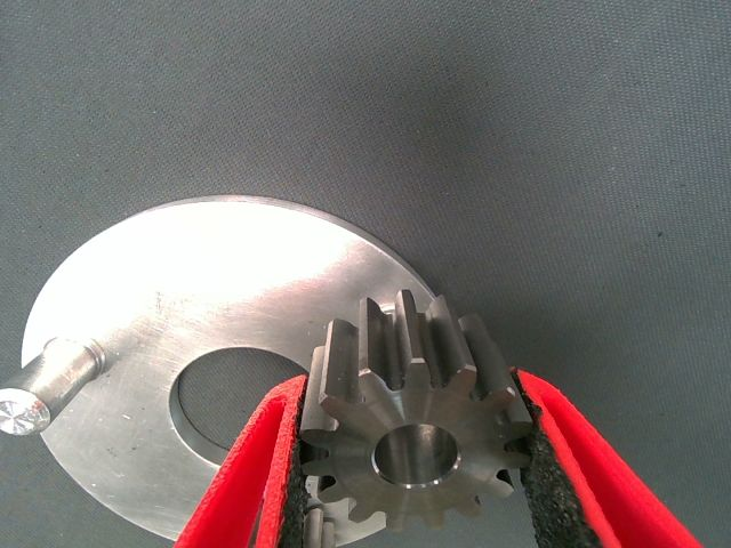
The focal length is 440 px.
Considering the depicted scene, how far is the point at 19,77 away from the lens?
0.344 ft

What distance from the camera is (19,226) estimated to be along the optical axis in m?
0.119

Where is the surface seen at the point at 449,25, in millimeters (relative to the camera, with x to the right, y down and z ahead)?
(19, -60, 101)

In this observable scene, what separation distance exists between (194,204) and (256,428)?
0.205ft

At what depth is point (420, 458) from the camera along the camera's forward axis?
8.4 centimetres

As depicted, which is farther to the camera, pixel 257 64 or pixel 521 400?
pixel 257 64

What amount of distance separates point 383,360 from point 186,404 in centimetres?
9.4

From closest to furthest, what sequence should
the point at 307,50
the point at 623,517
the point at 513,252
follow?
the point at 623,517
the point at 307,50
the point at 513,252

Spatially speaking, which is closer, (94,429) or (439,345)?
(439,345)

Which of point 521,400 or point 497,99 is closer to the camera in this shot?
point 521,400

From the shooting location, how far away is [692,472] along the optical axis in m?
0.158

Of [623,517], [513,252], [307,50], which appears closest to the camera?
[623,517]

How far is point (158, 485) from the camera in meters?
0.150

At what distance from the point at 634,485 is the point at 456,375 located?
0.030 m

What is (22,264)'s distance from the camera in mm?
123

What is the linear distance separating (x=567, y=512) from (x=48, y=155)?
0.140 metres

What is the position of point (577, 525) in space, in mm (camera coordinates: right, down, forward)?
(30, 36, 64)

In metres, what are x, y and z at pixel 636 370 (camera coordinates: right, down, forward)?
(0.086, 0.028, 0.140)

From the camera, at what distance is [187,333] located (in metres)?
0.125

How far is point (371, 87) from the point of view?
0.106 m

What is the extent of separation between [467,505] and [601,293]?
7.8 centimetres

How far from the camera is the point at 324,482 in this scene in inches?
3.33

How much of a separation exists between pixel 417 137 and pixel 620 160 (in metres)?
0.054
